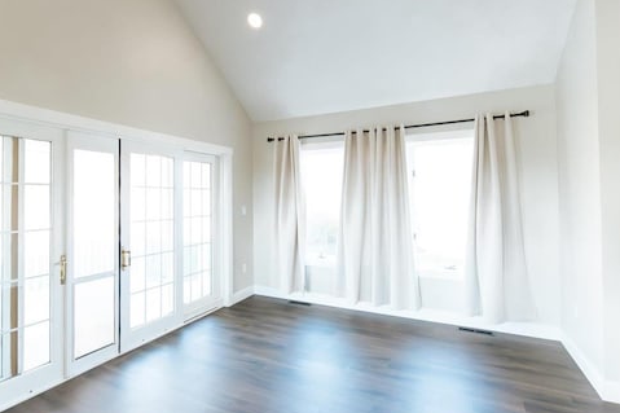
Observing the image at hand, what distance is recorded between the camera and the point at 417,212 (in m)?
4.40

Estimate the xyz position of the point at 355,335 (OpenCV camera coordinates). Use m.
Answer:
(0.46, 1.36, 3.78)

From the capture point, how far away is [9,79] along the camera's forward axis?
2.25 meters

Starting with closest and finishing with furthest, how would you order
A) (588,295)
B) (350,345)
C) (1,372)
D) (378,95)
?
(1,372) < (588,295) < (350,345) < (378,95)

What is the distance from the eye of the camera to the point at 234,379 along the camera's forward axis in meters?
2.84

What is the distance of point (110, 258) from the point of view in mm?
3173

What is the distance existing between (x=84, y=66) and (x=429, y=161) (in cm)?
377

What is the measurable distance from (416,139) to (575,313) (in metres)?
2.30

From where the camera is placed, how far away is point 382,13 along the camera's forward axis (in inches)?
132

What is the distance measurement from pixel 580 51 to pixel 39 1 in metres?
4.29

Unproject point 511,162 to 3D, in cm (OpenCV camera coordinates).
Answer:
(211, -48, 379)

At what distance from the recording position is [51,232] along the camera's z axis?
8.68 feet

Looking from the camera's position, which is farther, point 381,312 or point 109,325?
point 381,312

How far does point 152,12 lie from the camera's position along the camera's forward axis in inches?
133

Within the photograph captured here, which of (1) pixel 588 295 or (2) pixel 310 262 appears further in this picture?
(2) pixel 310 262

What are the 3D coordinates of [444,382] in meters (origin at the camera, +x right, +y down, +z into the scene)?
(1.05, 1.38, 2.89)

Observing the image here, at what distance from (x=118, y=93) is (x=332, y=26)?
224 centimetres

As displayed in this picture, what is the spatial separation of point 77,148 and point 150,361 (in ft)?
6.58

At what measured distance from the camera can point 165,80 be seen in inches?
141

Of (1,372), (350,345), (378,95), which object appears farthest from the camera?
(378,95)

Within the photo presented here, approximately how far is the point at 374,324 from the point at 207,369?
1.97 m

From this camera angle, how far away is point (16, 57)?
2.28 metres

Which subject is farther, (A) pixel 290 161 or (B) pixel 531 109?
(A) pixel 290 161
